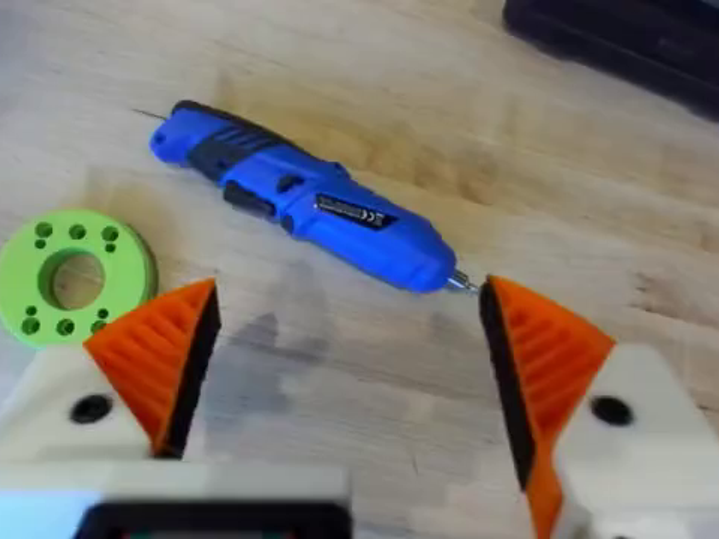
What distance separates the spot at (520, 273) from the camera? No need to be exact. about 39 centimeters
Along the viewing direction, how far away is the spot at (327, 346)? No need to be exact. about 36 centimeters
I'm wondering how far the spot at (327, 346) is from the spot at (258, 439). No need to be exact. about 7 centimeters
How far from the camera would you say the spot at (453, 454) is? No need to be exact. about 36 centimeters
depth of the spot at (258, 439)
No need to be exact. about 34 centimeters
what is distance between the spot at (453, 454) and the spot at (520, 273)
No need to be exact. about 13 centimeters
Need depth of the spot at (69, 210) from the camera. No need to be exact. about 33 centimeters
